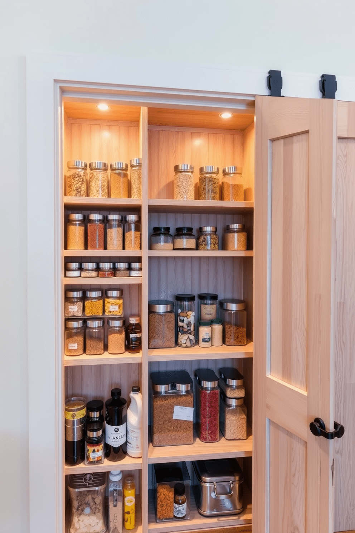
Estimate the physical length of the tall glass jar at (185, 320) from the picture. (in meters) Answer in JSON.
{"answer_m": 0.21}
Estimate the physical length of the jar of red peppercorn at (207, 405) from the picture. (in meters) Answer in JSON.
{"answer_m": 0.28}
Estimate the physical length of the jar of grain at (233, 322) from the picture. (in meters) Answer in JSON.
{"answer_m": 0.18}
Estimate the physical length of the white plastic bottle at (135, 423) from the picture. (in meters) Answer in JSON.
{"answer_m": 0.26}
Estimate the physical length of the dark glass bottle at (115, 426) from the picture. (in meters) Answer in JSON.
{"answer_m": 0.26}
